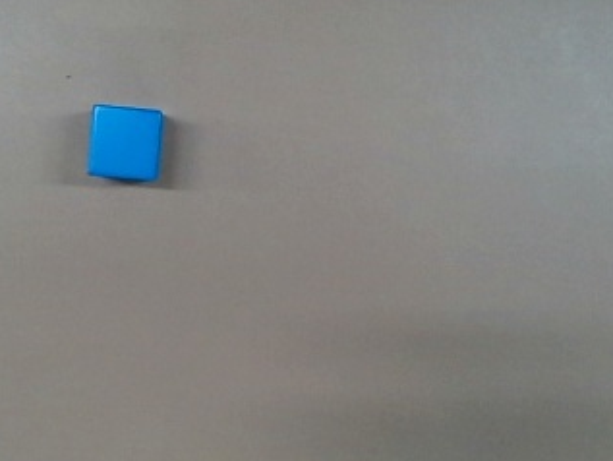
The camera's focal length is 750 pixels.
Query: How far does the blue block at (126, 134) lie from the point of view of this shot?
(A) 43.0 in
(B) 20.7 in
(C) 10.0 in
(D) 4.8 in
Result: B
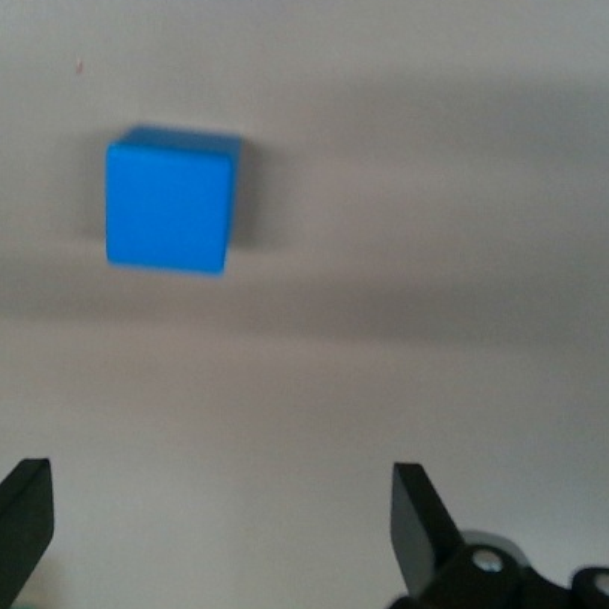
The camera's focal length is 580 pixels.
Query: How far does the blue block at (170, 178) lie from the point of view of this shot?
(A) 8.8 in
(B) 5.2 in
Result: A
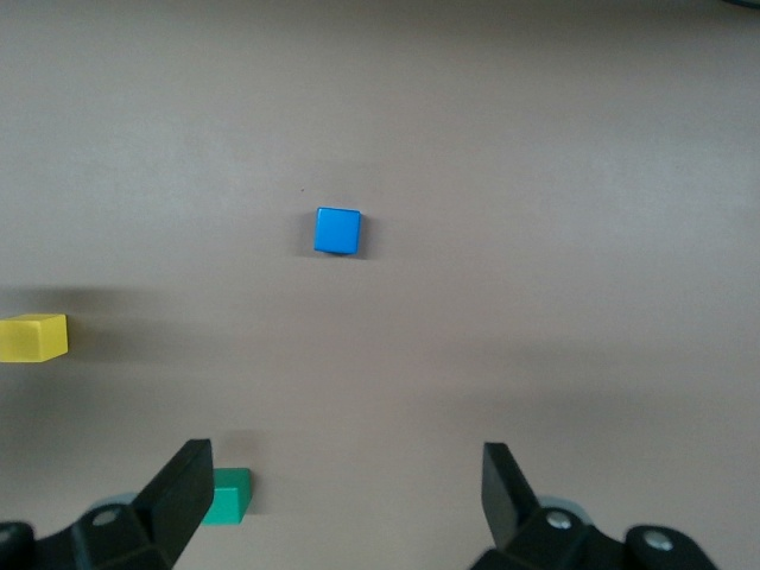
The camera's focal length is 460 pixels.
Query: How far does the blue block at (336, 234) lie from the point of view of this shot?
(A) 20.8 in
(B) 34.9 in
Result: A
